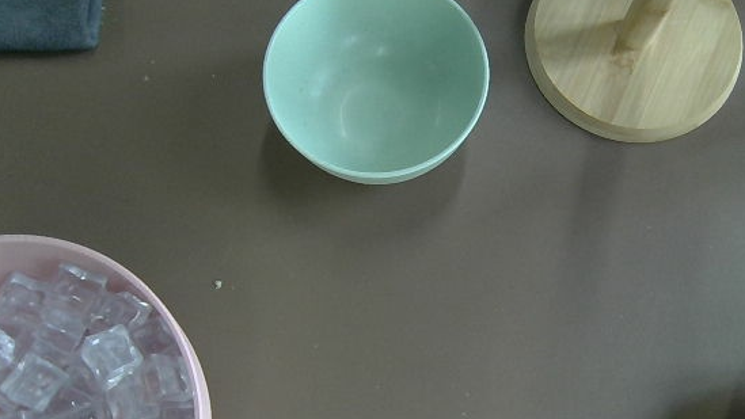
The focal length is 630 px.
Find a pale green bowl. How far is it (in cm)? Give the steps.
Position in the image: (377, 60)
Opposite edges: (293, 7), (458, 144)
Size in pixels = sqrt((458 - 293)^2 + (144 - 7)^2) = 214 px
Actual size ≈ 13.3 cm
Distance = focal length * actual size / size in pixels = 630 * 13.3 / 214 = 39.2 cm
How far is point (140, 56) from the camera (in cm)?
43.6
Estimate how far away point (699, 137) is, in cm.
42.8
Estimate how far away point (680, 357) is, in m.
0.40
